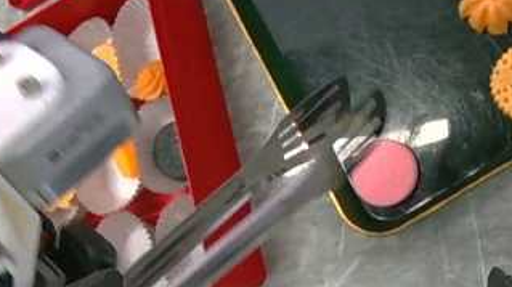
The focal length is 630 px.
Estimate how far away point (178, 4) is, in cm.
46.1
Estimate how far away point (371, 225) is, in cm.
41.7
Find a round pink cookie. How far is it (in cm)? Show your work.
Location: (384, 173)
Opposite edges: (368, 202), (408, 146)
Span in pixels = √((408 − 368)² + (202 − 146)²) = 69 px
Real span ≈ 4.5 cm
Depth = focal length × real span ÷ span in pixels = 630 × 4.5 ÷ 69 = 41.1 cm
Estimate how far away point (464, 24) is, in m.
0.400
